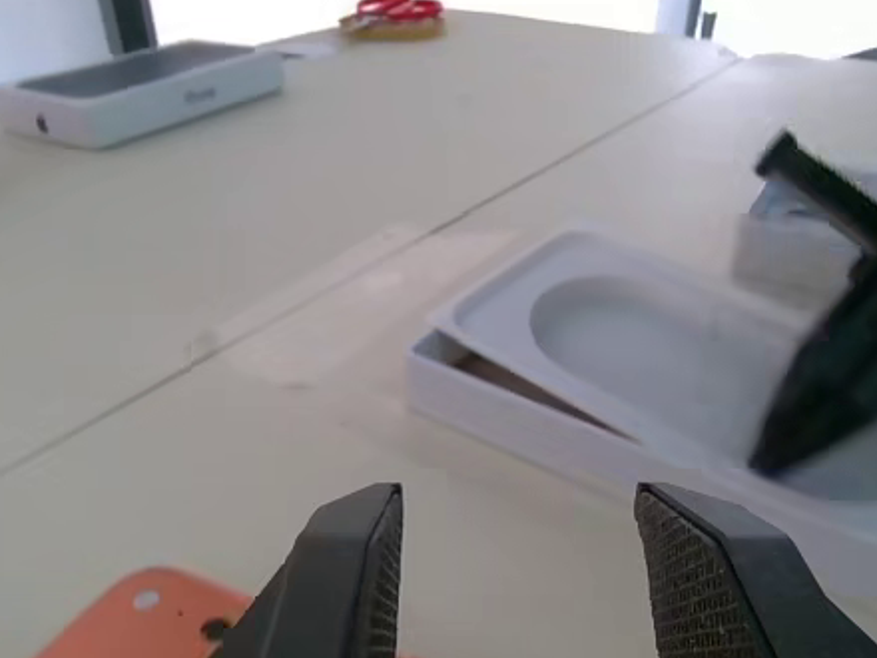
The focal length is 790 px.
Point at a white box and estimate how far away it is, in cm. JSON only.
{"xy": [98, 106], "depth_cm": 50.0}
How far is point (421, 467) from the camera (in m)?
0.244
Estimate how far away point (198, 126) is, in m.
0.545
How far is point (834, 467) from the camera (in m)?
0.228
